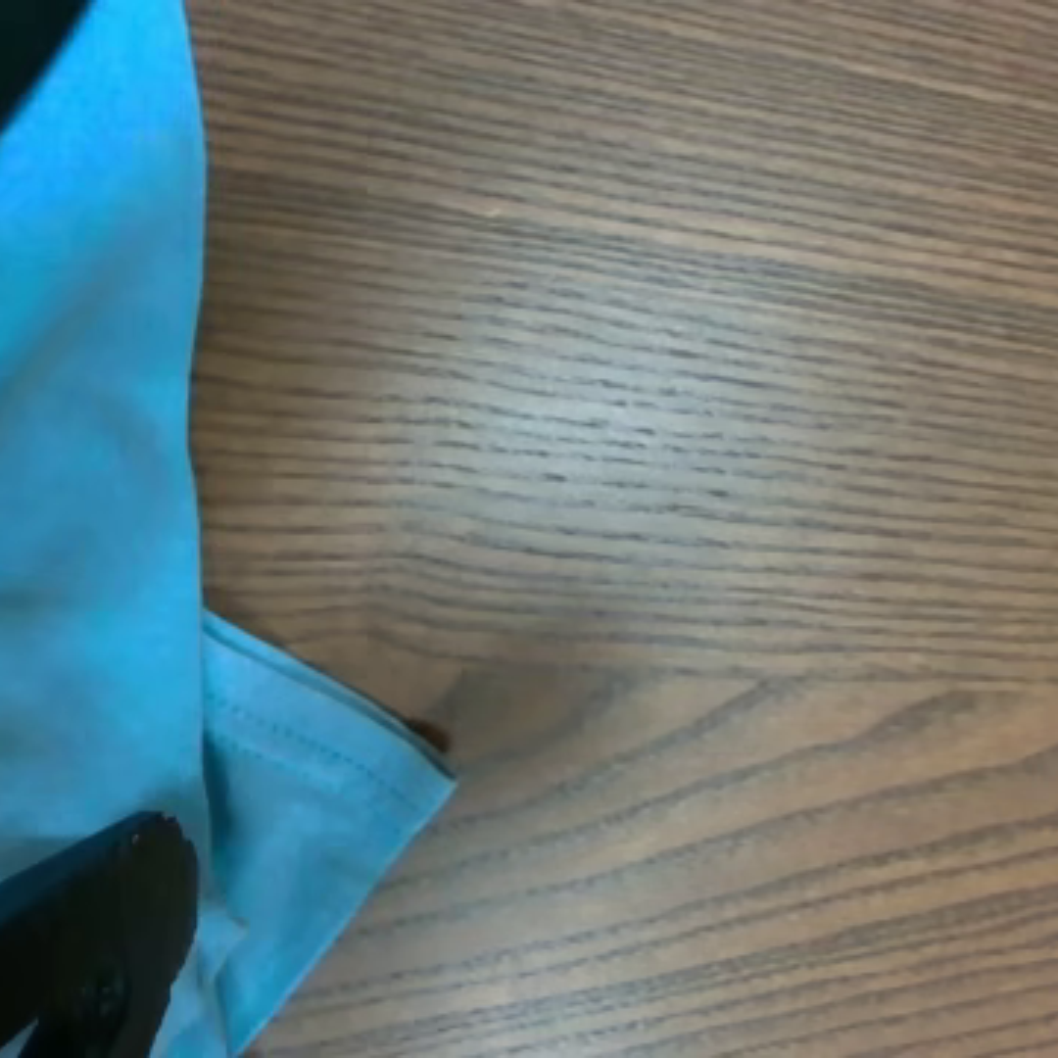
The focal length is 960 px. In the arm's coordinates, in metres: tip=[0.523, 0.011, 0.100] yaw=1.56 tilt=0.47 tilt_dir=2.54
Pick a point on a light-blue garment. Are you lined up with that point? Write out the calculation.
Light-blue garment: at (39, 700)
Spot straight below the gripper: (509, 658)
Error right in the image ≈ -0.082 m
Error up in the image ≈ -0.001 m
Image right, in the arm's axes = (cos(yaw), sin(yaw)) = (cos(1.56), sin(1.56)) = (0.011, 1.000)
Image up, in the arm's axes = (-sin(yaw), cos(yaw)) = (-1.000, 0.011)
Move = error right × image right + error up × image up = -0.082 × (0.011, 1.000) + (-0.001) × (-1.000, 0.011) = (0.000, -0.082) m
Target = tip + move = (0.523, 0.011) + (0.000, -0.082) = (0.523, -0.071) m
Length of the move = √(0.000² + (-0.082)²) = 0.082 m
Lined up (within 0.02 m)? 0.082 ≥ 0.02, so no
